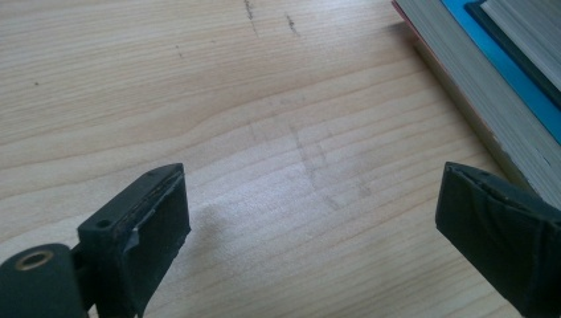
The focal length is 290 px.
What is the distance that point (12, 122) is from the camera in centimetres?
13.0

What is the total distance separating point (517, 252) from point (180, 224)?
8.7 cm

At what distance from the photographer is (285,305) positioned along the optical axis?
0.365 ft

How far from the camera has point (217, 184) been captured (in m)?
0.126

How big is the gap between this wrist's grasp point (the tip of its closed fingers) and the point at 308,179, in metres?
0.017

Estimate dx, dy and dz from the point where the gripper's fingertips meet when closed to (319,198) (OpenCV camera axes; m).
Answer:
(0.007, 0.010, 0.014)

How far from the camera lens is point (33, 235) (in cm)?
11.4

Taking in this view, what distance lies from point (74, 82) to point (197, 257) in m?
0.105

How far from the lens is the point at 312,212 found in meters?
0.125

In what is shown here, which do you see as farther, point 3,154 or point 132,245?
point 3,154

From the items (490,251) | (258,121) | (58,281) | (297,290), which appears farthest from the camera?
(258,121)

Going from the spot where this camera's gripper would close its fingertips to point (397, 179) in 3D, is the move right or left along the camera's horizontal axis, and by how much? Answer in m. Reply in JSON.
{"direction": "right", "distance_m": 0.044}

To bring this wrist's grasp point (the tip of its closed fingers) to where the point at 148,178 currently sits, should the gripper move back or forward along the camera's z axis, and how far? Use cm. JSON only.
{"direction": "back", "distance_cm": 3.4}

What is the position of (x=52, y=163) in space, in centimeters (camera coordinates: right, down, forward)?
(-10.0, 0.2, 12.5)

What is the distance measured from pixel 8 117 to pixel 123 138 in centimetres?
5.4

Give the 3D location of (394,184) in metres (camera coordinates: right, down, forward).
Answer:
(0.052, 0.012, 0.132)

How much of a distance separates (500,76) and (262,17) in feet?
0.393

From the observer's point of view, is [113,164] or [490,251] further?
[113,164]

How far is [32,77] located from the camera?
0.456 feet

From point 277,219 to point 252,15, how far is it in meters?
0.116

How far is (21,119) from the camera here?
0.131 m

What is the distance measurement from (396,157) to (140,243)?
11.5cm

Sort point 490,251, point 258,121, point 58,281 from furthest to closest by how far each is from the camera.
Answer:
point 258,121, point 490,251, point 58,281

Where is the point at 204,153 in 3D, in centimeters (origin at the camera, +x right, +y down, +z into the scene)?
(-3.5, -0.3, 13.1)

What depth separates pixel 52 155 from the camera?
4.96 inches

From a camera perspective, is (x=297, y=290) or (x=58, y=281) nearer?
(x=58, y=281)

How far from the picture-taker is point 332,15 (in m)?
0.168
